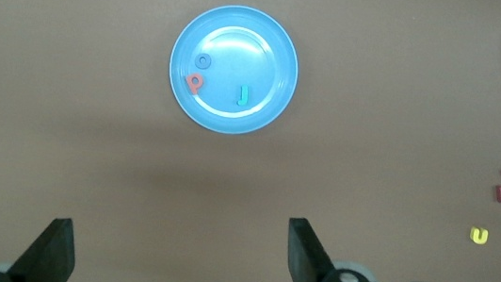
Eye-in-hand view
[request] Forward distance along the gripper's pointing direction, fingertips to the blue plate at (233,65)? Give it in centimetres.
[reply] 42.1
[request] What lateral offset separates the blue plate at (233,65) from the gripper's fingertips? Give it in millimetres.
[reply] 53 to the right
